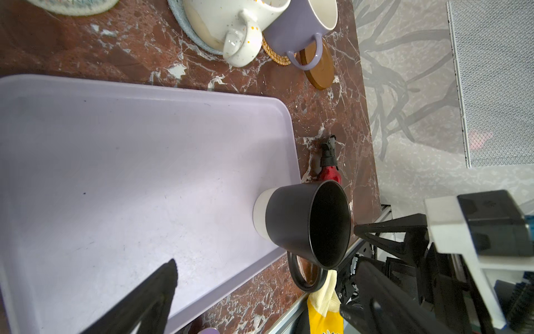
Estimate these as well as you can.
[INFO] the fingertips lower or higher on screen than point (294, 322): Higher.
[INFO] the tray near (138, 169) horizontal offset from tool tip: Left 121 mm.
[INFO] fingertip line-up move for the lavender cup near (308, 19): Right 60 mm, up 139 mm.
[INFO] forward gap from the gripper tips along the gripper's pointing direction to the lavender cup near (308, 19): 242 mm.
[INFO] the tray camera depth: 179 mm.
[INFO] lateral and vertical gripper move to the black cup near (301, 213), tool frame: Right 37 mm, down 37 mm.
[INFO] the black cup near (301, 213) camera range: 188 mm.
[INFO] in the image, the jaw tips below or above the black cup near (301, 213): Below.
